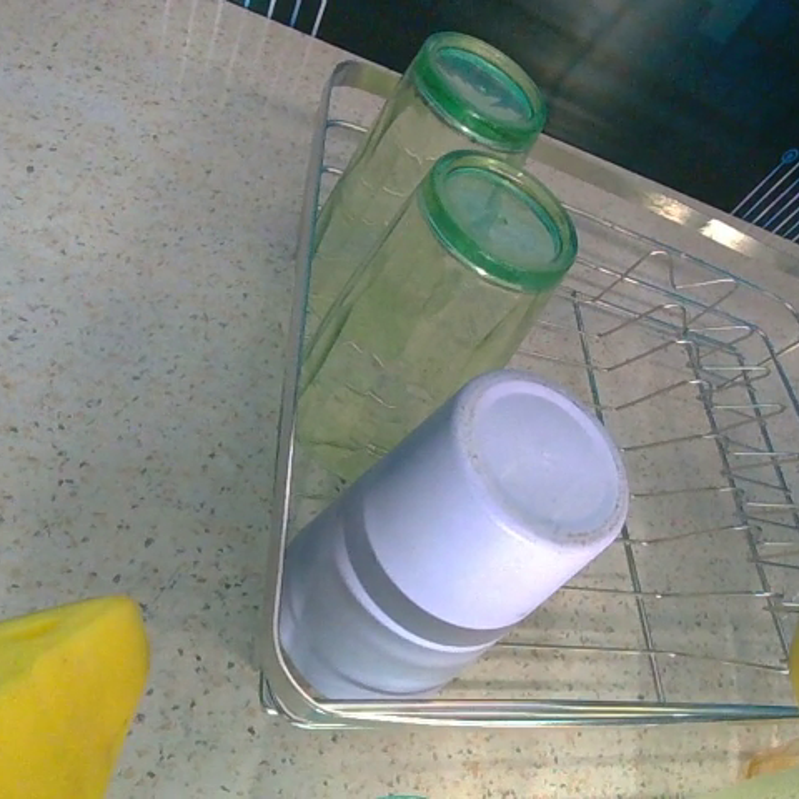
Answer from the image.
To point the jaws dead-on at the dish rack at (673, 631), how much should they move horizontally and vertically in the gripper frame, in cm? right by 12.2 centimetres and down by 22.1 centimetres
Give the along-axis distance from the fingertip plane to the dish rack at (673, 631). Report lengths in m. 0.210 metres
